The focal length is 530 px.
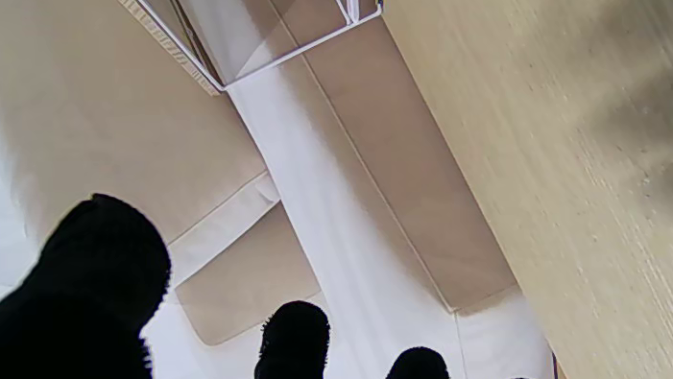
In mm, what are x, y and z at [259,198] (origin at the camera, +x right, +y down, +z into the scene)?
(-73, 9, 508)

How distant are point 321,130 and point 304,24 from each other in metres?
0.098

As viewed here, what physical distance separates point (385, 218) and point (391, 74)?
0.128 m

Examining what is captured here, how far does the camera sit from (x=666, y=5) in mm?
144

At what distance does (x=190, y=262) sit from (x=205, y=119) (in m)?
0.138

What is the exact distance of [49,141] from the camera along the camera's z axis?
49.6cm

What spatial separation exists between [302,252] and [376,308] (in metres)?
0.089

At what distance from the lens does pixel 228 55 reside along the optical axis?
48.7 cm

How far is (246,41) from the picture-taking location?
1.614 feet

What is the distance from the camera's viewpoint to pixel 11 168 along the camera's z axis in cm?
49.0

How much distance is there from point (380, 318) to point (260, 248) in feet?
0.437

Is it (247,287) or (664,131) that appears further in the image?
(247,287)

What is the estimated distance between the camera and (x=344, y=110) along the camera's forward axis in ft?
1.604

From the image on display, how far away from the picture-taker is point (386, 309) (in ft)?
1.597

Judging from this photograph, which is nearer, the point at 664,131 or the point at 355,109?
the point at 664,131

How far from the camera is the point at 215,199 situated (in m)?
0.508

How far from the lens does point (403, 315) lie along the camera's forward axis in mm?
488

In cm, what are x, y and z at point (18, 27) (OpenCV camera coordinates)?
(-29.7, -15.1, 50.4)

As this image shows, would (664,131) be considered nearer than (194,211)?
Yes

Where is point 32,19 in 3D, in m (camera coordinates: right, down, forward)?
(-0.286, -0.158, 0.507)

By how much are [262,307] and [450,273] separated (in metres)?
0.180
